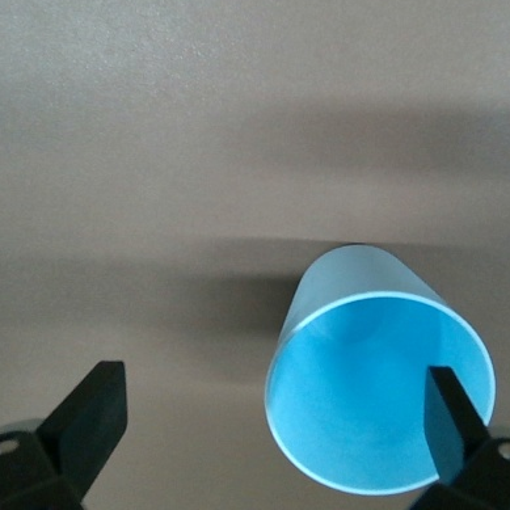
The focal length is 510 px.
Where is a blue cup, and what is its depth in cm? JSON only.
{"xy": [366, 327], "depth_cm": 25.1}
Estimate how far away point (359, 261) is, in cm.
21.0
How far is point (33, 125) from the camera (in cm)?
22.7
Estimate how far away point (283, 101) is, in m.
0.23
